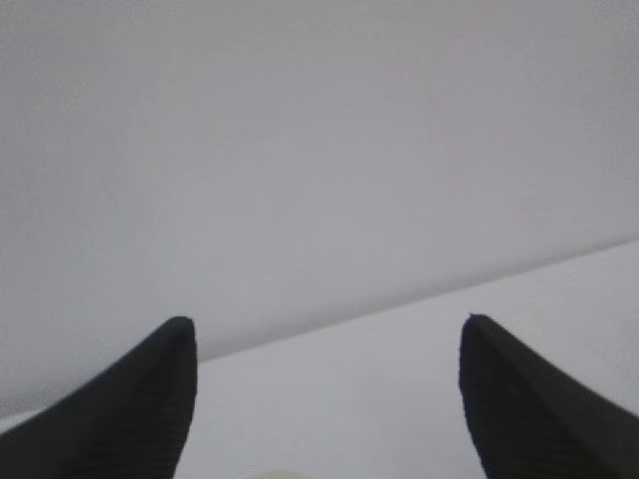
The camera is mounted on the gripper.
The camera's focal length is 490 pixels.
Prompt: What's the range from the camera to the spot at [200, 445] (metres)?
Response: 0.379 metres

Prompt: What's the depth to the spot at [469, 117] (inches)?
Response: 20.5 inches

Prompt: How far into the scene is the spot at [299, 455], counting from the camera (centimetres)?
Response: 36.7 centimetres

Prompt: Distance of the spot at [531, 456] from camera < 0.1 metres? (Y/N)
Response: Y

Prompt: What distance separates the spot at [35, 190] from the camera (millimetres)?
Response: 390 millimetres

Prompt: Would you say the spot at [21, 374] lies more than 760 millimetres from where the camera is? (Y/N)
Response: N

